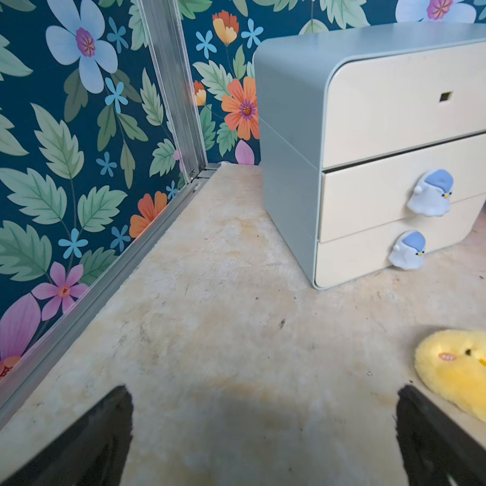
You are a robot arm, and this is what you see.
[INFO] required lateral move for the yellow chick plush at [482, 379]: Right
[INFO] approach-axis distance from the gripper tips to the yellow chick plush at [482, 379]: 45 millimetres
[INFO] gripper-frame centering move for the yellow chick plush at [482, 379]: Right 122 millimetres, down 49 millimetres
